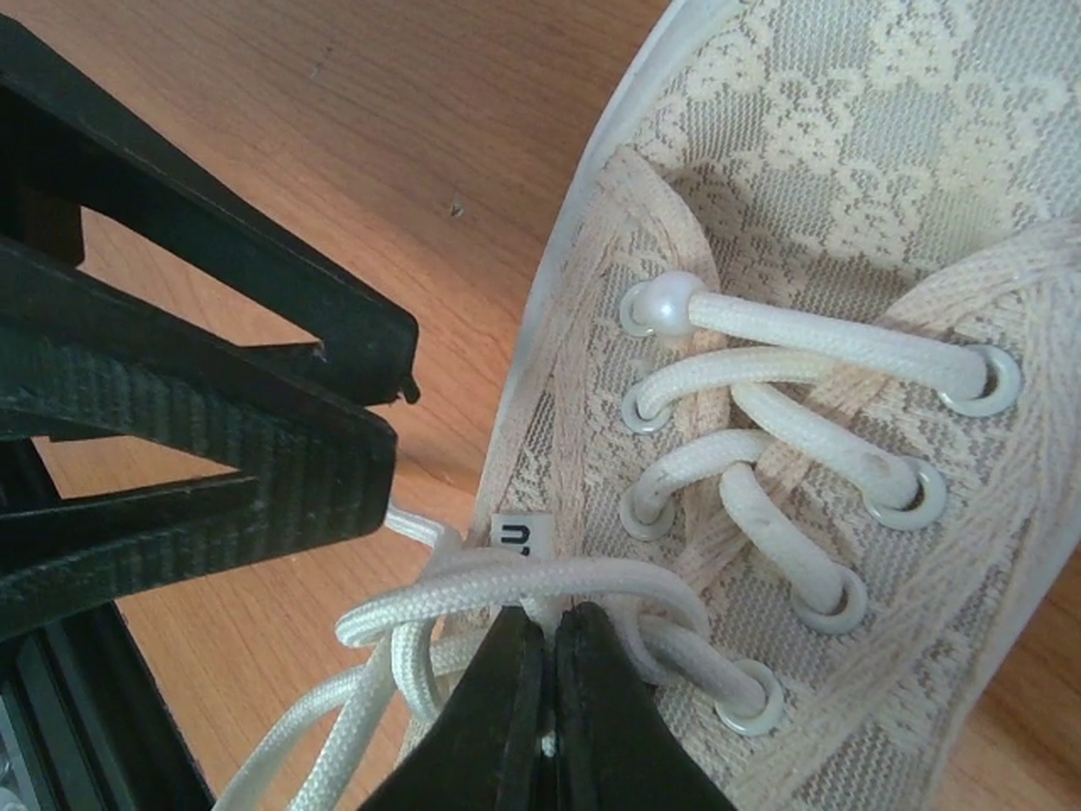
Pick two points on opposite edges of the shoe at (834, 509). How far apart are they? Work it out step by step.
Physical size ≈ 8.2 cm
Edges: (523, 335), (1027, 617)
Size in the image = √((1027 − 523)² + (617 − 335)²) = 578 px
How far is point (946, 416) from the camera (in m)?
0.08
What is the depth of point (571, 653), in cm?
7.5
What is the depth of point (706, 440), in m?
0.09
